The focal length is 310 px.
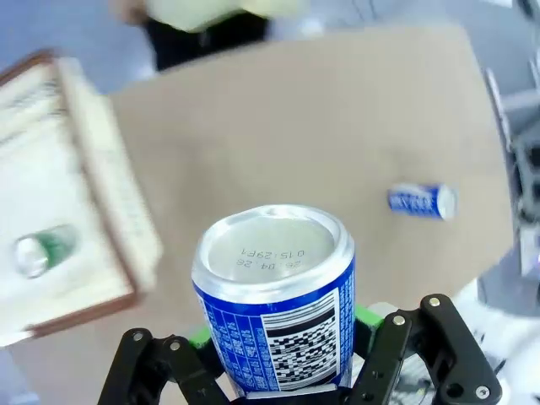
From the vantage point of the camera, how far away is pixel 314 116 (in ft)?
1.59

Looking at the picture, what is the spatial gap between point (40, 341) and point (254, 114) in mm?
536

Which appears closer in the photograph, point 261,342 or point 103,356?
point 261,342

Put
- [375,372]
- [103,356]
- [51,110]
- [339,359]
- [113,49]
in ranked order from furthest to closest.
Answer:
[113,49] → [103,356] → [51,110] → [339,359] → [375,372]

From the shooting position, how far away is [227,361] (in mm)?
97

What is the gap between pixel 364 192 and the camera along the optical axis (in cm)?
51.8

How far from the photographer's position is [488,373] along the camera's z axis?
0.07m

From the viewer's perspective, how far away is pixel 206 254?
97mm

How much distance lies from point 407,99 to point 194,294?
1.710 feet

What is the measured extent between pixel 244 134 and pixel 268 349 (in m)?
0.41

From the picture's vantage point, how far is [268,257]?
0.305 ft

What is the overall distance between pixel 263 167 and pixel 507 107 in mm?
2424

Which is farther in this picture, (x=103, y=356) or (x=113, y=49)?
(x=113, y=49)

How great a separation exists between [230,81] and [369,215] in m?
0.33

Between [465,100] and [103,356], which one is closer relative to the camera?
[103,356]

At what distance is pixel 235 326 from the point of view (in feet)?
0.28

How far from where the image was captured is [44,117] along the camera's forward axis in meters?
0.32

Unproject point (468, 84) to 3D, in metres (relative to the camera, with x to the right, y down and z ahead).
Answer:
(0.470, -0.290, 0.578)

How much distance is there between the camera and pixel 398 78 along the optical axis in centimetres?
52.3

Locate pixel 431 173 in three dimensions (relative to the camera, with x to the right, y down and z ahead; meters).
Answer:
(0.325, -0.068, 0.556)

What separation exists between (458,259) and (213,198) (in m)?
0.54

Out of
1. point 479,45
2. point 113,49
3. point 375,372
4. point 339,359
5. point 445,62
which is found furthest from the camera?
point 479,45

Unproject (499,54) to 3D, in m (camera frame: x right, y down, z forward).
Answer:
(1.896, -1.265, 1.794)
